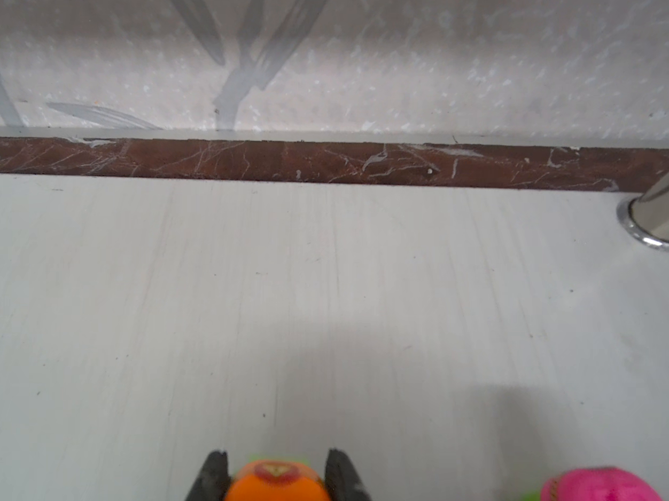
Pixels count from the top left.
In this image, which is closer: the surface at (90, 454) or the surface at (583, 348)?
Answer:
the surface at (90, 454)
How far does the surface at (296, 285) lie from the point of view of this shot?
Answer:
roughly 159 millimetres
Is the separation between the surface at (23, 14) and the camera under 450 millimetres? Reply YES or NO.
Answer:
YES
